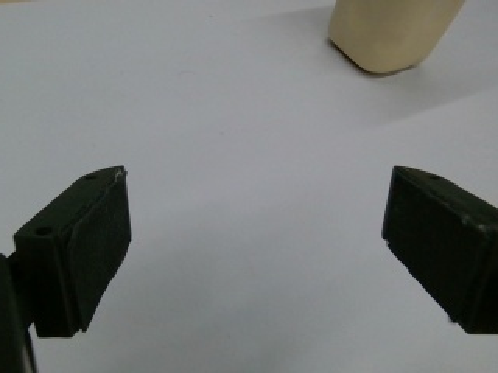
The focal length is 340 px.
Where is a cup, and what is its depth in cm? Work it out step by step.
Position in the image: (392, 30)
Edges: (330, 37), (441, 37)
Span in the image = 441 - 330 = 111 px
True span ≈ 9.8 cm
Depth = focal length * true span / span in the image = 340 * 9.8 / 111 = 30.0 cm
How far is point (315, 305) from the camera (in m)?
0.18
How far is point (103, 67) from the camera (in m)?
0.28
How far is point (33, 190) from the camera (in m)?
0.20
